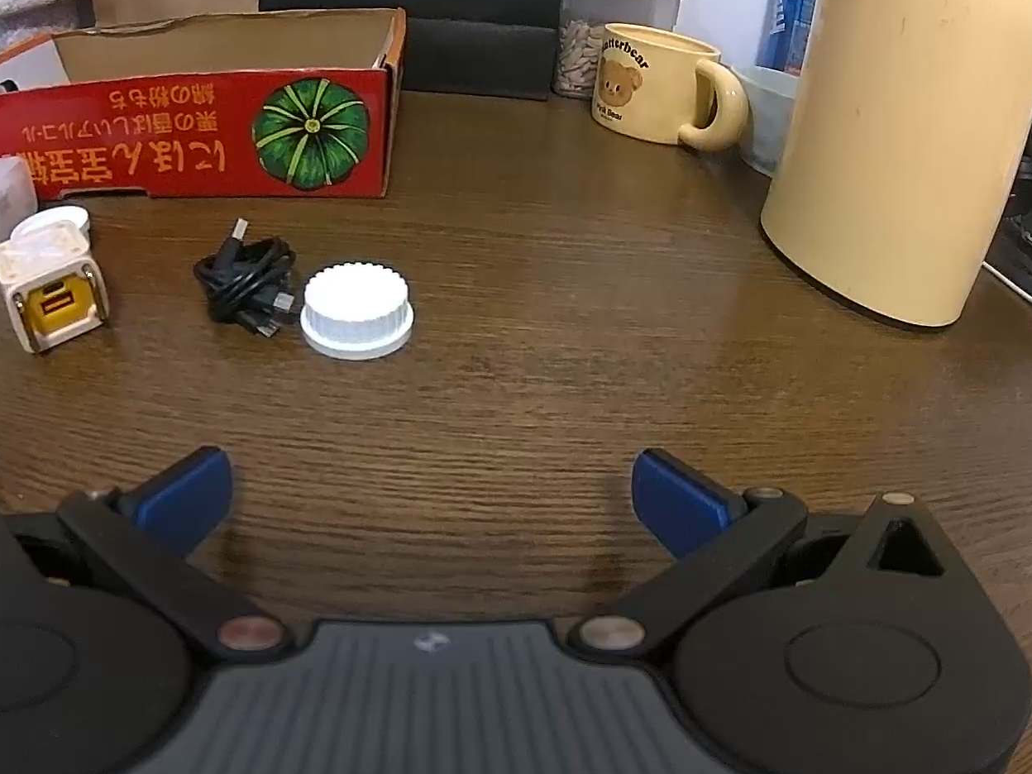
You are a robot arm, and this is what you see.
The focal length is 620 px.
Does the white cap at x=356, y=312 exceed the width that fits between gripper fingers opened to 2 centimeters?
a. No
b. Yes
b

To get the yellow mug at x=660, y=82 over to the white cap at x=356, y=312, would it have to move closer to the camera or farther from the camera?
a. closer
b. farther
a

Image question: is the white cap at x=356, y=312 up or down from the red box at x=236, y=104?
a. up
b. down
b

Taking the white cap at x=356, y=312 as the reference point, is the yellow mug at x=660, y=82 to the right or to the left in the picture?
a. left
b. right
b

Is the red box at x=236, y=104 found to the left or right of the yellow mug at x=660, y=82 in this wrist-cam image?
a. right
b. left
b

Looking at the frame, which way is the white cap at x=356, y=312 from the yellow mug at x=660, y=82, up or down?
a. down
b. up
a

